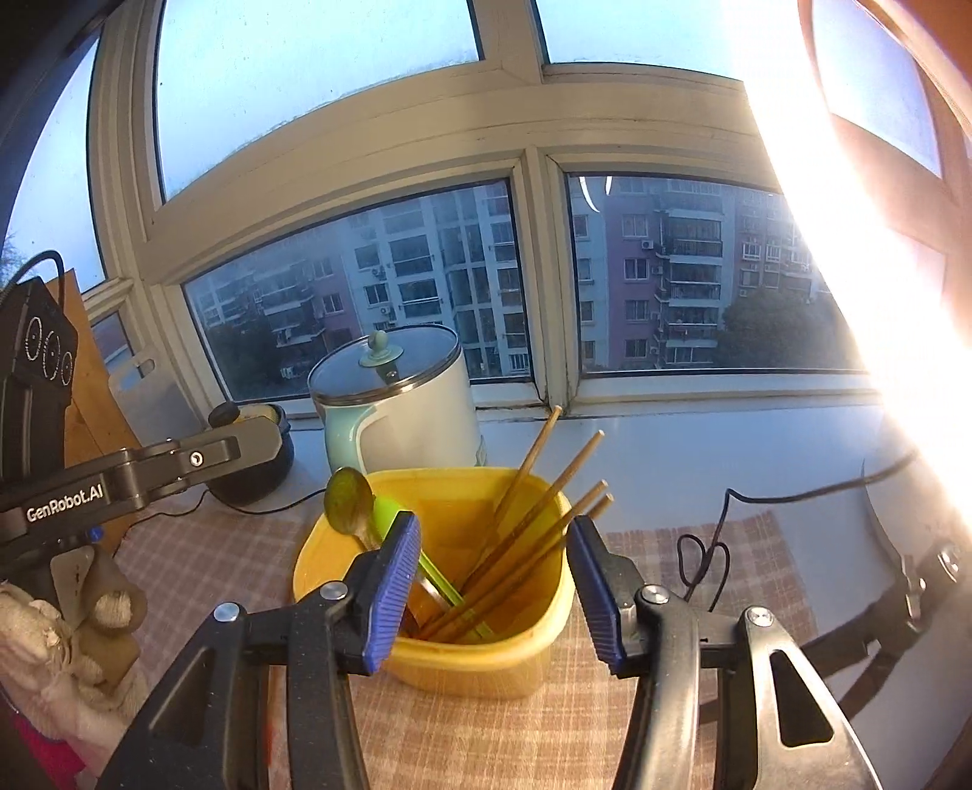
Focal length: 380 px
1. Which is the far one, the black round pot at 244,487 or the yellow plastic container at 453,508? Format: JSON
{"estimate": "black round pot"}
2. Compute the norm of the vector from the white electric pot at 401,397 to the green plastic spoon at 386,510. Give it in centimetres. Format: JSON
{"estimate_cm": 12.0}
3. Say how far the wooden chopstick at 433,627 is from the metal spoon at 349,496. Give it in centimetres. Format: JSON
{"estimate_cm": 10.4}
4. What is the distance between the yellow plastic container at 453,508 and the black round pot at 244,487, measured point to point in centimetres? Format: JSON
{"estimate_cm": 34.6}
